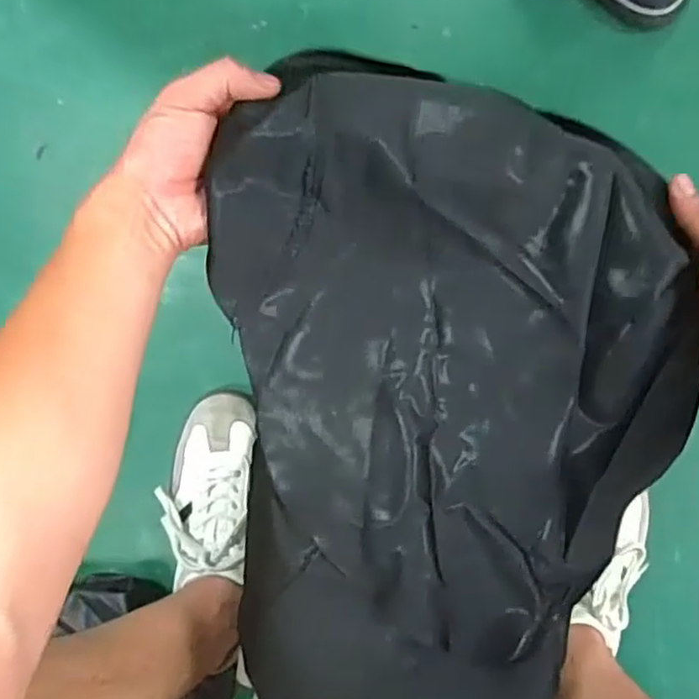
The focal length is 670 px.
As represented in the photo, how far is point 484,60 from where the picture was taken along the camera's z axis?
73.3cm

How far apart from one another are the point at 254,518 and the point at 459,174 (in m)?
0.280

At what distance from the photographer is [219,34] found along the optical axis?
75.3 cm

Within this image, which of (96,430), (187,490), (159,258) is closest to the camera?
(96,430)

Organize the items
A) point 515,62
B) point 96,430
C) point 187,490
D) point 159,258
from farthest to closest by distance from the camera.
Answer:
point 515,62 > point 187,490 > point 159,258 > point 96,430

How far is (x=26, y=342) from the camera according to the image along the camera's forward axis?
0.354 meters

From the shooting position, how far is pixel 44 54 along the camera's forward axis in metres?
0.750

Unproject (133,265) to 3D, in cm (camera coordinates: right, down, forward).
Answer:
(-12.2, -4.5, 41.0)

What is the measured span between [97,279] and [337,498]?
20.6 cm

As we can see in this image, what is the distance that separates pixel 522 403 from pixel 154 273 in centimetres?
25.8

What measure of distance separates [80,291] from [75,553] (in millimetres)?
141

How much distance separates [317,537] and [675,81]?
0.615 metres

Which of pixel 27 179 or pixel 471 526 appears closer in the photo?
pixel 471 526

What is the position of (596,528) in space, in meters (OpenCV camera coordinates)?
(0.174, 0.128, 0.446)

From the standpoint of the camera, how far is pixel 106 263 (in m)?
0.402

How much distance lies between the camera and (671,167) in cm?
73.2

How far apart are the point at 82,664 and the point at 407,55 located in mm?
644

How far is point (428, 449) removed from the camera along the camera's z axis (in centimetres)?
46.4

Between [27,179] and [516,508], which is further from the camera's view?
[27,179]

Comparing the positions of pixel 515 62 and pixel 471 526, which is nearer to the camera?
pixel 471 526

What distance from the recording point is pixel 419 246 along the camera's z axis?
453 millimetres

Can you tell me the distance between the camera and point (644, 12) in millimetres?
695

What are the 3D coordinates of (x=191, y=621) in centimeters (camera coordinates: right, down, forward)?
(-12.9, 23.1, 55.8)
